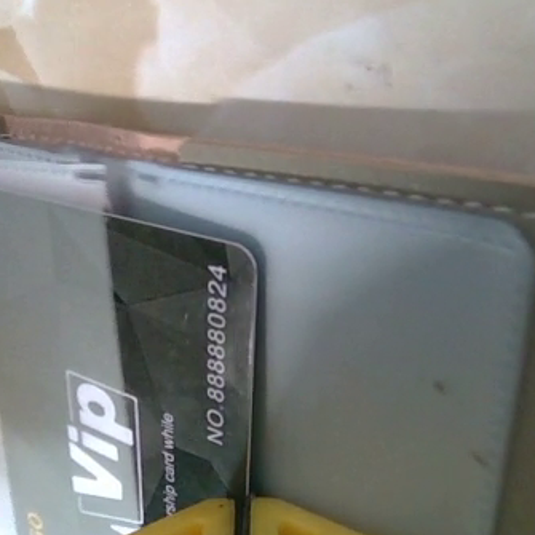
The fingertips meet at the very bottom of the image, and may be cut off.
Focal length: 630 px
> How far does the black credit card at [120, 318] sit from the gripper fingertips, in metres?
Around 0.037 m, I'd say.
